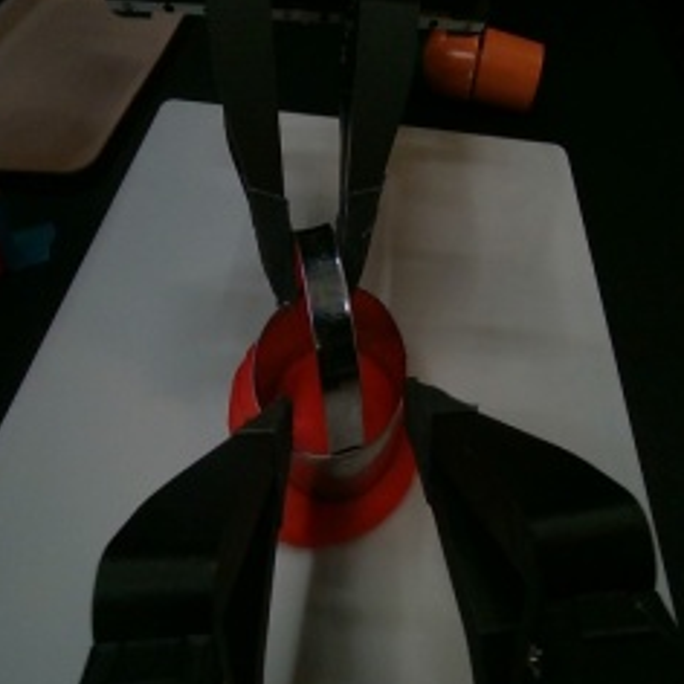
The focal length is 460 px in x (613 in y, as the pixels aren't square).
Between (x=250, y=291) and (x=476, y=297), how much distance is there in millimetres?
126

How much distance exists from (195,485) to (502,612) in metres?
0.071

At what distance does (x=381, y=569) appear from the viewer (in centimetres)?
18.1

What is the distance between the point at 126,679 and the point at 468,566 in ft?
0.249

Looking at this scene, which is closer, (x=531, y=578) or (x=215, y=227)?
(x=531, y=578)

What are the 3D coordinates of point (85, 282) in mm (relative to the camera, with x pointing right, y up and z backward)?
(-146, 25, -256)

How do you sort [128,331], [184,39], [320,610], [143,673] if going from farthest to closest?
[184,39] → [128,331] → [320,610] → [143,673]

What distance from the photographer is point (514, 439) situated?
9.9 centimetres

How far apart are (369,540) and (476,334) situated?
0.103m

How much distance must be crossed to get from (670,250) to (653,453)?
114 millimetres

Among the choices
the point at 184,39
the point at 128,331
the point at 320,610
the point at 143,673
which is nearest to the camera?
the point at 143,673

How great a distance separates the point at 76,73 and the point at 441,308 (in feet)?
1.056

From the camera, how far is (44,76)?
35.2 cm

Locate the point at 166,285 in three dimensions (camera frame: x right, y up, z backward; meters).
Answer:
(-0.099, 0.024, -0.254)

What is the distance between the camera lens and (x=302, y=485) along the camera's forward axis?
0.172 metres

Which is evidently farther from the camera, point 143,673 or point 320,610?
point 320,610

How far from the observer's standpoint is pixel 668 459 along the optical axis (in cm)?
20.9

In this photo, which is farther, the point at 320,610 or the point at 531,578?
the point at 320,610

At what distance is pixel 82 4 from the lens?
40.9 cm

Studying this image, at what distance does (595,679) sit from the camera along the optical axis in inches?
2.52

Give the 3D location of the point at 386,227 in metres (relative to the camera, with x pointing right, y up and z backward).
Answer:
(0.028, 0.053, -0.278)

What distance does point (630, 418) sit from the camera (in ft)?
0.719

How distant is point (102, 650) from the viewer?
2.73 inches
